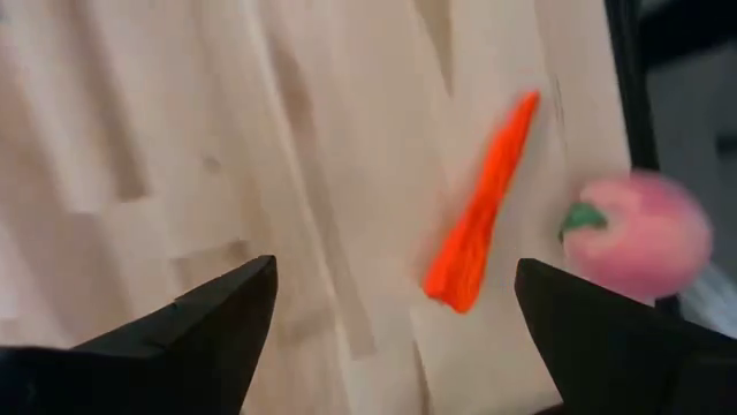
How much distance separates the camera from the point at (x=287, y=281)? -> Approximately 242 millimetres.
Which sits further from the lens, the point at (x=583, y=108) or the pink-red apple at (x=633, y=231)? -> The point at (x=583, y=108).
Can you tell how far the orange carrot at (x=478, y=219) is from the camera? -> Approximately 248 millimetres.
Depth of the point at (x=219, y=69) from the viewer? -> Approximately 224 millimetres.
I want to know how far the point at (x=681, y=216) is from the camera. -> Approximately 214 millimetres.
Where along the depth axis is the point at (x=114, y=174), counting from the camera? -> Approximately 219 millimetres.
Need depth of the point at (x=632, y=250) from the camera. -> Approximately 222 millimetres.
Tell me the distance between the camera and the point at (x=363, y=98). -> Approximately 241 millimetres.
